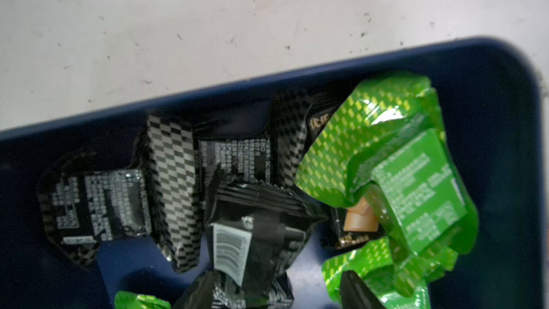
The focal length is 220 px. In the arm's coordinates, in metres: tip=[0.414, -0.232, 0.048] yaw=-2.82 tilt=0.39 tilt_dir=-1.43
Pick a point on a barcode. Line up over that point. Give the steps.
Barcode: at (231, 239)
Going straight down, the gripper lands at: (277, 284)
Gap right in the picture ≈ -0.018 m
Gap up in the picture ≈ 0.024 m
Picture right, in the arm's axes = (cos(yaw), sin(yaw)) = (cos(-2.82), sin(-2.82)) = (-0.949, -0.316)
Picture up, in the arm's axes = (-sin(yaw), cos(yaw)) = (0.316, -0.949)
Move = gap right × picture right + gap up × picture up = -0.018 × (-0.949, -0.316) + 0.024 × (0.316, -0.949) = (0.025, -0.017) m
Target = tip + move = (0.414, -0.232) + (0.025, -0.017) = (0.439, -0.249) m
Length of the move = √(0.025² + (-0.017)²) = 0.030 m
Lined up before the move (within 0.02 m)? 0.030 ≥ 0.02, so no
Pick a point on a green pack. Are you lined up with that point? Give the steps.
Green pack: at (379, 154)
Going straight down, the gripper lands at: (277, 284)
Gap right in the picture ≈ 0.043 m
Gap up in the picture ≈ 0.053 m
Picture right, in the arm's axes = (cos(yaw), sin(yaw)) = (cos(-2.82), sin(-2.82)) = (-0.949, -0.316)
Picture up, in the arm's axes = (-sin(yaw), cos(yaw)) = (0.316, -0.949)
Move = gap right × picture right + gap up × picture up = 0.043 × (-0.949, -0.316) + 0.053 × (0.316, -0.949) = (-0.024, -0.064) m
Target = tip + move = (0.414, -0.232) + (-0.024, -0.064) = (0.390, -0.296) m
Length of the move = √((-0.024)² + (-0.064)²) = 0.068 m
Lined up (within 0.02 m)? 0.068 ≥ 0.02, so no
